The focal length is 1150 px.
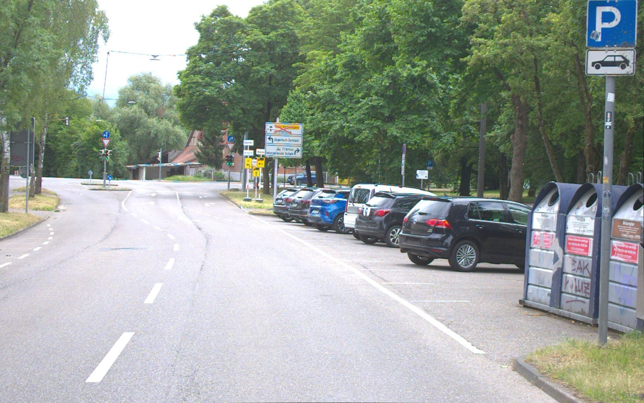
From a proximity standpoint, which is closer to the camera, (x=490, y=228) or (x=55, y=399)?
(x=55, y=399)

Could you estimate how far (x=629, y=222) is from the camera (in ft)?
42.5

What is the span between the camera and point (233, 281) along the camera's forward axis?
18.8 m

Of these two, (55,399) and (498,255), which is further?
(498,255)

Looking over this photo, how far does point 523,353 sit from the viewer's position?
433 inches

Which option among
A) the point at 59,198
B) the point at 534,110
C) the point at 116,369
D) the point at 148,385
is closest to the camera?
the point at 148,385

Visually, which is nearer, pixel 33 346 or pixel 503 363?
pixel 503 363

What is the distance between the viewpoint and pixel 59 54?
131 ft

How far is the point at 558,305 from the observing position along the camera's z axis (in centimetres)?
1456

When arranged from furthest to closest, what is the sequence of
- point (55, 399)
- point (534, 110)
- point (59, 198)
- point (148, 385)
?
point (59, 198), point (534, 110), point (148, 385), point (55, 399)

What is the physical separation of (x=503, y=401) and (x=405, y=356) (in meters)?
2.31

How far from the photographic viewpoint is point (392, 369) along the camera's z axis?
32.1 feet

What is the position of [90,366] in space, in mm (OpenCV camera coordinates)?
(-1988, 1451, 9965)

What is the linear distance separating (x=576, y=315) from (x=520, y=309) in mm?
1468

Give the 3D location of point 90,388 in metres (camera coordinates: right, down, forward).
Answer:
(-1.77, 1.46, 8.83)

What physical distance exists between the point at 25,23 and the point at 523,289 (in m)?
26.1

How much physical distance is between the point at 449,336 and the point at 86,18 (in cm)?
3450

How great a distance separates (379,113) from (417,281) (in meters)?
32.6

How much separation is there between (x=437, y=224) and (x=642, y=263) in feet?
31.6

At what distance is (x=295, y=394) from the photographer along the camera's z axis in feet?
28.4

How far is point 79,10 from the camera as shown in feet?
142

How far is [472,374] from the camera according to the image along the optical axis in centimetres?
956

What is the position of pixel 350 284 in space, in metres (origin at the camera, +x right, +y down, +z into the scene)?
(0.47, 1.37, 18.11)
